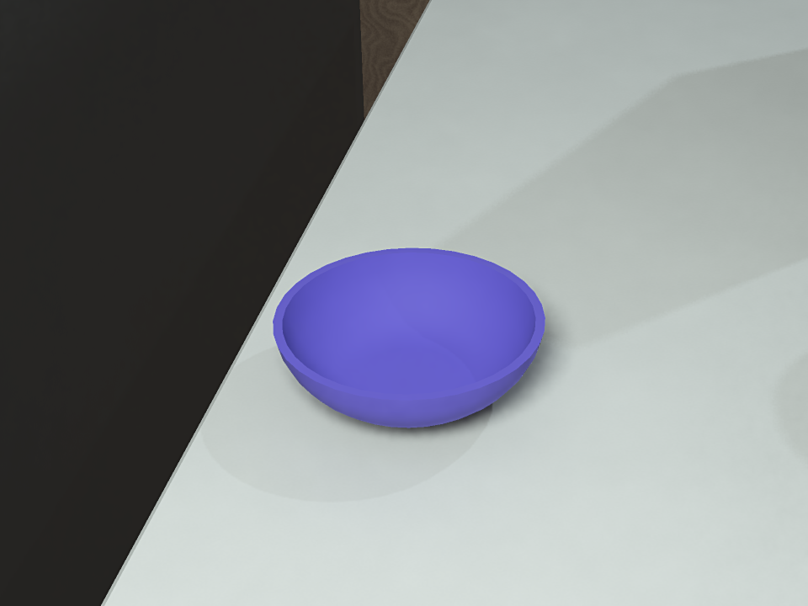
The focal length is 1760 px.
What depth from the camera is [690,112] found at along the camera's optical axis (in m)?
0.724

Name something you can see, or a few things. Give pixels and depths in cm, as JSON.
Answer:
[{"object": "bowl", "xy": [409, 335], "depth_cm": 58.5}]

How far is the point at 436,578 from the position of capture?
1.613ft

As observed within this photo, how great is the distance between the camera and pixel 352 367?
0.571m

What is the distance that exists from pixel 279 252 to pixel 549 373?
1.831ft

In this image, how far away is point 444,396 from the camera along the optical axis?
0.520 m

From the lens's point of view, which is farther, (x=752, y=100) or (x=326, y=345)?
(x=752, y=100)

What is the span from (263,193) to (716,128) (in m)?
0.411

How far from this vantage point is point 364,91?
207.5cm

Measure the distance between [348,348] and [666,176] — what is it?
169mm

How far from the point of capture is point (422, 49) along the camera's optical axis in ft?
2.560

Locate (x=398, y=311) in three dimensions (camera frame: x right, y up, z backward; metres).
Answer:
(-0.002, -0.003, -0.589)

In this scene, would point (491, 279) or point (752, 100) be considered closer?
point (491, 279)

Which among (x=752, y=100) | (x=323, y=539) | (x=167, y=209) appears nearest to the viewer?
(x=323, y=539)

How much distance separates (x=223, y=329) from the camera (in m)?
1.016

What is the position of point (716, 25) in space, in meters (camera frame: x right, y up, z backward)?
(0.141, 0.125, -0.794)

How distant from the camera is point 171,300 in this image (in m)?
0.922

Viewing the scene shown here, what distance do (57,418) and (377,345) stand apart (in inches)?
10.16
